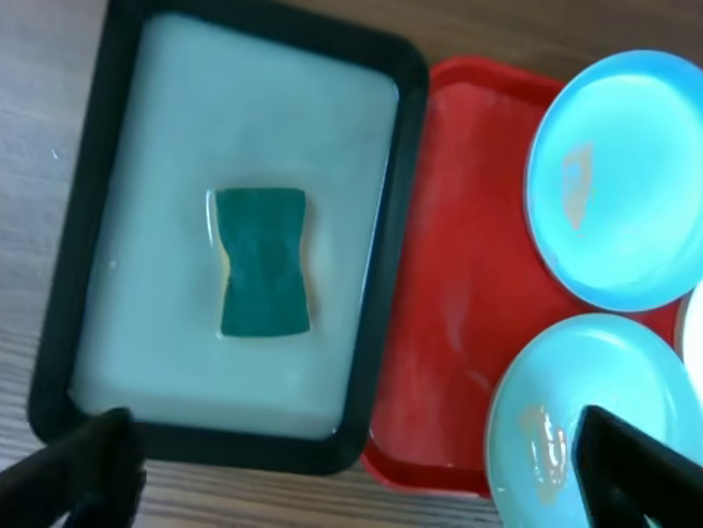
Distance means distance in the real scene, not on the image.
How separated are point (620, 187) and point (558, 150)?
0.201 ft

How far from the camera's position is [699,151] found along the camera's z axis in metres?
0.359

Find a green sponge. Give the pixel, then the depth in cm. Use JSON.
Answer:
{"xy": [261, 263], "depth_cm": 28.2}

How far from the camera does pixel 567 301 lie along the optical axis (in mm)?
356

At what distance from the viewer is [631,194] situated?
362 mm

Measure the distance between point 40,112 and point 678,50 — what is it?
18.50 inches

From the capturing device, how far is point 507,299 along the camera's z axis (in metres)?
0.346

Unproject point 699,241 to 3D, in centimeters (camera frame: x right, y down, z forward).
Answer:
(27.1, -1.8, 36.3)

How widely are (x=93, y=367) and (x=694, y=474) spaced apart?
0.997 feet

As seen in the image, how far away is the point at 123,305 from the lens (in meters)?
0.291

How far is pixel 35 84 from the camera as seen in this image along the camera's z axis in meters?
0.284

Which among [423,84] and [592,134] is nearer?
[423,84]

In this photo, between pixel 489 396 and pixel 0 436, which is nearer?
pixel 0 436

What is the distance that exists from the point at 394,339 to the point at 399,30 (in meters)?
0.216

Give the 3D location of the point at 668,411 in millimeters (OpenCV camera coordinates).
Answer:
(247, 115, 362)

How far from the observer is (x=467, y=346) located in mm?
340

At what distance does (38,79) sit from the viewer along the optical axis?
284mm

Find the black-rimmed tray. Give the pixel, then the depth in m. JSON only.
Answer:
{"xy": [182, 132], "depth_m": 0.299}
